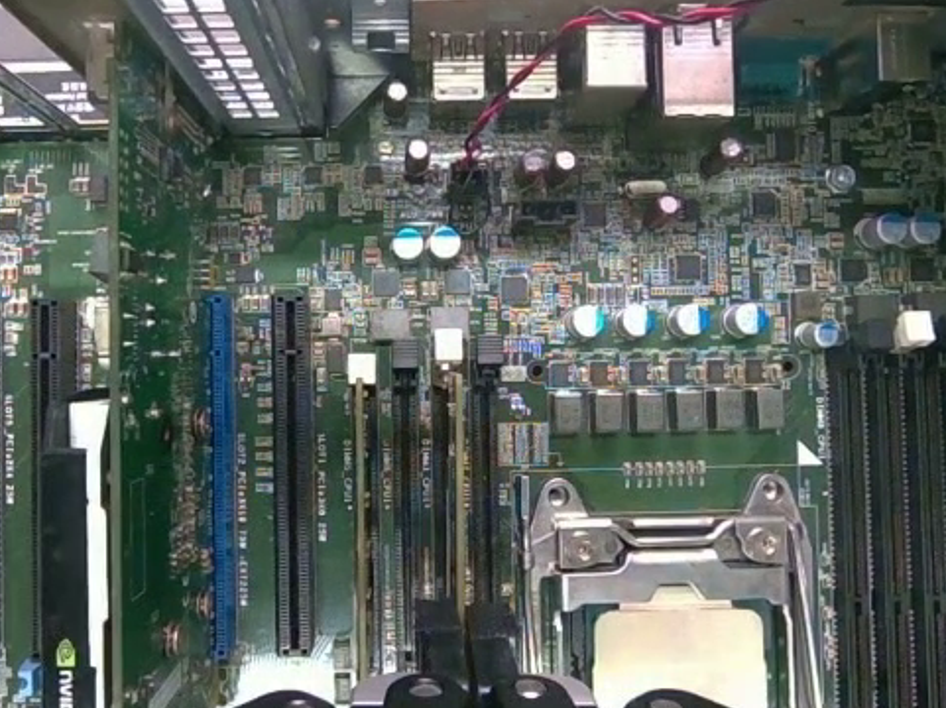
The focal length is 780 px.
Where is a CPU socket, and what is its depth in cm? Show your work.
Pixel: (681, 612)
Endpoints: (527, 613), (815, 608)
Size in pixels = sqrt((815 - 527)**2 + (613 - 608)**2) = 288 px
Real size ~ 7.3 cm
Distance from the camera = focal length * real size / size in pixels = 780 * 7.3 / 288 = 19.8 cm
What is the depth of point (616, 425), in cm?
19.8
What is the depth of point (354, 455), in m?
0.199
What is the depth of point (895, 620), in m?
0.198
